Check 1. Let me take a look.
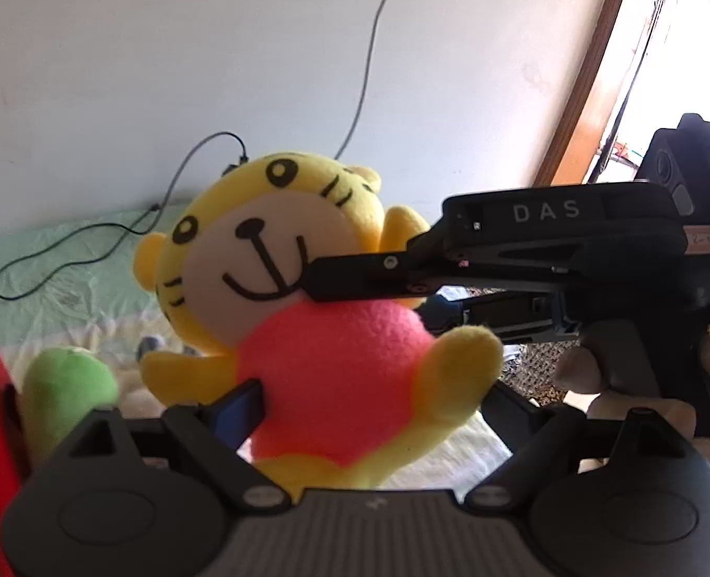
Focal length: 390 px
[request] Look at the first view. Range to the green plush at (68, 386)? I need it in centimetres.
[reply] Seen from the camera, the green plush at (68, 386) lies at a depth of 19.5 cm.
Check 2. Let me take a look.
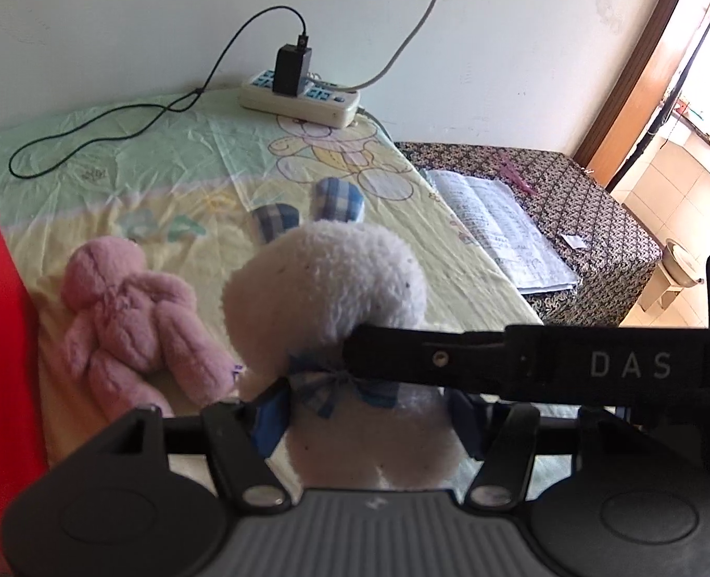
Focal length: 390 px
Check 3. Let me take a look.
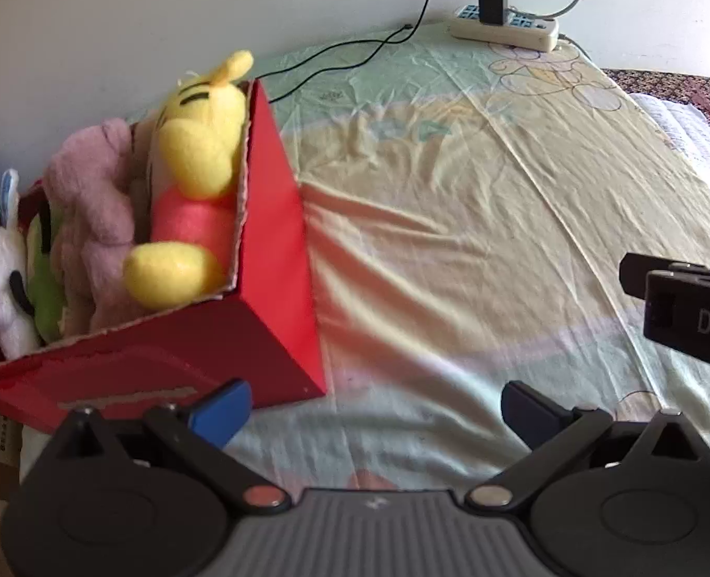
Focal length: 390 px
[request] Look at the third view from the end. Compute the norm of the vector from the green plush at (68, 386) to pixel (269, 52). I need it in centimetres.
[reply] The straight-line distance between the green plush at (68, 386) and pixel (269, 52) is 56.7 cm.
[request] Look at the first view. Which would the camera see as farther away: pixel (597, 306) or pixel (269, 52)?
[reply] Between pixel (597, 306) and pixel (269, 52), the greater distance from the camera belongs to pixel (269, 52).
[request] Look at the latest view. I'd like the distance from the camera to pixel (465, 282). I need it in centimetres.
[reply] Looking through the camera, pixel (465, 282) is about 27.2 cm away.
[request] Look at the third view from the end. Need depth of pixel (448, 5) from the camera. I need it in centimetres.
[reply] The depth of pixel (448, 5) is 63.6 cm.
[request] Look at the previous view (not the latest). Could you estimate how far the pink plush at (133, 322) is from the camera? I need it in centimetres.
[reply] By my estimate, the pink plush at (133, 322) is 20.6 cm from the camera.
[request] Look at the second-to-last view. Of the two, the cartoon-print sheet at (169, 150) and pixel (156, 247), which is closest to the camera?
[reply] When the cartoon-print sheet at (169, 150) and pixel (156, 247) are compared by distance to the camera, the closer is pixel (156, 247).
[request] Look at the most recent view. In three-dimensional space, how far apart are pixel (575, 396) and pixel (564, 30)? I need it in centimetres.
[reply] The distance of pixel (575, 396) from pixel (564, 30) is about 71.5 cm.
